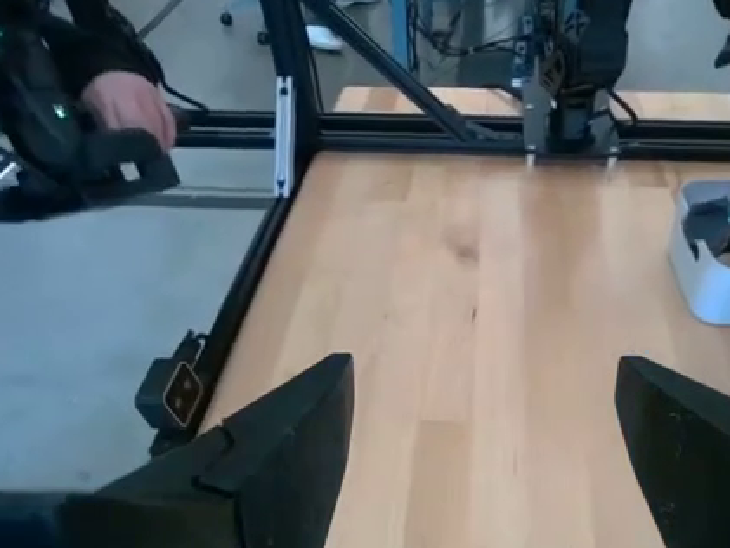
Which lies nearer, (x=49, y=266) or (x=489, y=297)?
(x=489, y=297)

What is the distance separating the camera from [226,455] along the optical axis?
0.069 m

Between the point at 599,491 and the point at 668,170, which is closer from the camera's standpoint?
the point at 599,491

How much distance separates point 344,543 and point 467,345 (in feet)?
0.686

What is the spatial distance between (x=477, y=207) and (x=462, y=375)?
25.1cm

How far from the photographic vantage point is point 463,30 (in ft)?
8.796

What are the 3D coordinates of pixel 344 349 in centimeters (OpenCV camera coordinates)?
(-1.8, 7.3, 55.2)

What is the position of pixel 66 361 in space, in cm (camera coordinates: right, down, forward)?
(-84.1, 25.2, 171.8)

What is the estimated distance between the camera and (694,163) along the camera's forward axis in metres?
0.698

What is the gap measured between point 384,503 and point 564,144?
515mm

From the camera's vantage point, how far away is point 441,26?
275.3cm

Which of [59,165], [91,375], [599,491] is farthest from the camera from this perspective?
[91,375]

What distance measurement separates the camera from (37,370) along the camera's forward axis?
1.706 metres

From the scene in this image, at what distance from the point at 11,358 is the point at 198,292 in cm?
53.6

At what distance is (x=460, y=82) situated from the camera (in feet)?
6.963

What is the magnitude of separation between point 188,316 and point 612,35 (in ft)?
4.849

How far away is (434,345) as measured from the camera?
54.1 cm

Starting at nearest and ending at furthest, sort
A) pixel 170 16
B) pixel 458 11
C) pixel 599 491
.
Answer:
1. pixel 599 491
2. pixel 458 11
3. pixel 170 16

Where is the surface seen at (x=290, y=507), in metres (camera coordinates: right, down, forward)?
(-0.010, 0.031, 0.075)

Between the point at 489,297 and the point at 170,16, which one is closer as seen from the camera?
the point at 489,297

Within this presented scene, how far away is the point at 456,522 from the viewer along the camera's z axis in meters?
0.418

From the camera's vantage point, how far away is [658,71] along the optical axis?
2607mm

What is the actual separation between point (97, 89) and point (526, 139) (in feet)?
1.700
